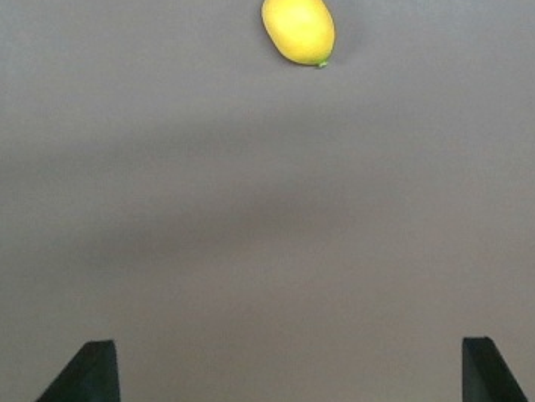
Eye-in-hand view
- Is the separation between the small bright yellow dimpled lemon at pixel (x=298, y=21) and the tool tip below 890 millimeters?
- yes
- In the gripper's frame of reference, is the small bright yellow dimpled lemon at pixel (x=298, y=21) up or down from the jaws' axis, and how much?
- 120 millimeters up
